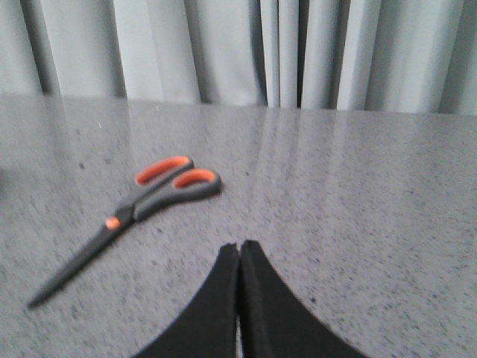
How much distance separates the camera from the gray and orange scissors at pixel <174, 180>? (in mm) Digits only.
340
